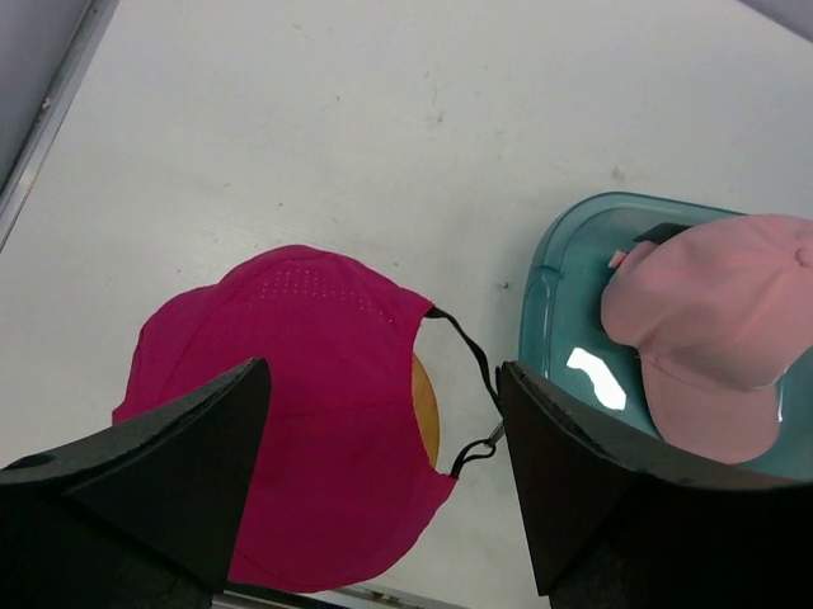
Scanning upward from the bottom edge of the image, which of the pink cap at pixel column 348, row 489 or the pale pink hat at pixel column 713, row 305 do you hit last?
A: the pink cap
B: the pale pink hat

B

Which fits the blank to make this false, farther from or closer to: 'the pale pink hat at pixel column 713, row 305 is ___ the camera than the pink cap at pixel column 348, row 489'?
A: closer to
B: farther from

A

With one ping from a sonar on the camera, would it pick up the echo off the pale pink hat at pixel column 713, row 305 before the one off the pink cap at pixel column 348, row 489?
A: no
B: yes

A

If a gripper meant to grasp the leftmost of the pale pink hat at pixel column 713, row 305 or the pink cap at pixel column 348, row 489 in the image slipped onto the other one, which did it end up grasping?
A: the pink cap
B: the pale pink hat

B

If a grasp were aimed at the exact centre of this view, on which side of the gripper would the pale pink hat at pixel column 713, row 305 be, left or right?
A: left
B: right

B

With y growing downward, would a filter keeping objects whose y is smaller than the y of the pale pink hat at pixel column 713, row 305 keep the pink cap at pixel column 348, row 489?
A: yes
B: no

B

